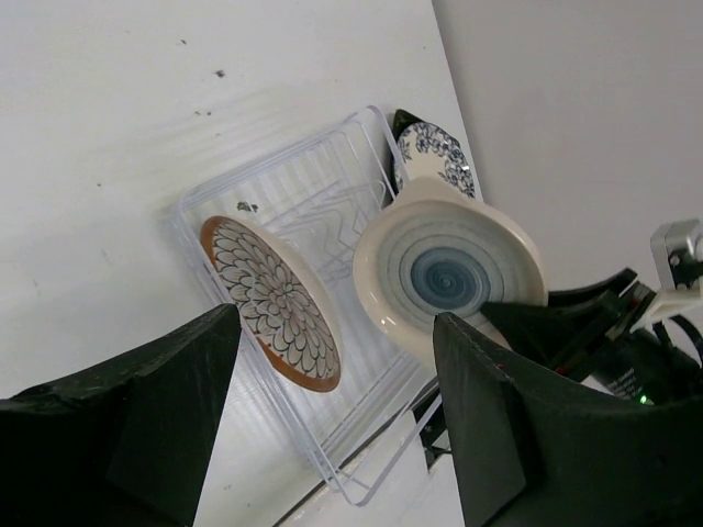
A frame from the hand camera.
Q1. How far is it from the blue-centre plate at pixel (x=449, y=273) over to the spot at pixel (x=99, y=46) in meters? Digits only.
A1. 0.427

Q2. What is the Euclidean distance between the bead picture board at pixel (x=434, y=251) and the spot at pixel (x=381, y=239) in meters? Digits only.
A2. bead picture board not found

